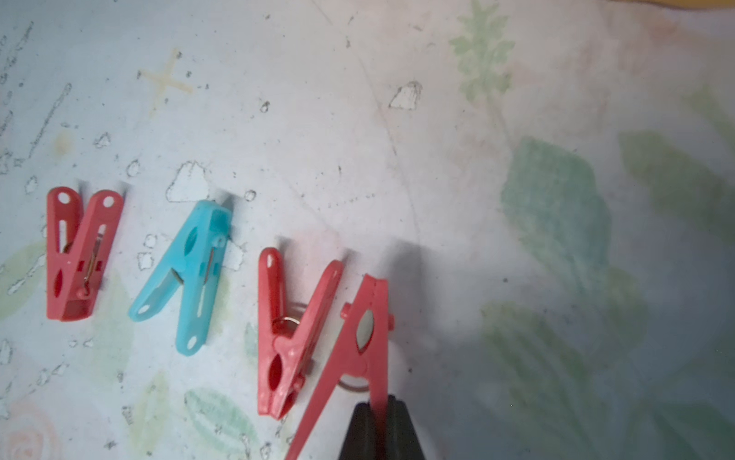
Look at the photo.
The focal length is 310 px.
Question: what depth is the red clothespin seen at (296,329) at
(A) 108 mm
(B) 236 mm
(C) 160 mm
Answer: A

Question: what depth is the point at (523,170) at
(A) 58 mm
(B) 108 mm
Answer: B

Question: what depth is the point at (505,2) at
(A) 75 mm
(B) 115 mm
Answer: B

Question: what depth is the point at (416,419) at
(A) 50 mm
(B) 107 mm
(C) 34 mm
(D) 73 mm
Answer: B

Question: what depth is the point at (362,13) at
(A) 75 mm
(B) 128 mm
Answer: B

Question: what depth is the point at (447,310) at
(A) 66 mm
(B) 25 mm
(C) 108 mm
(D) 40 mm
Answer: C

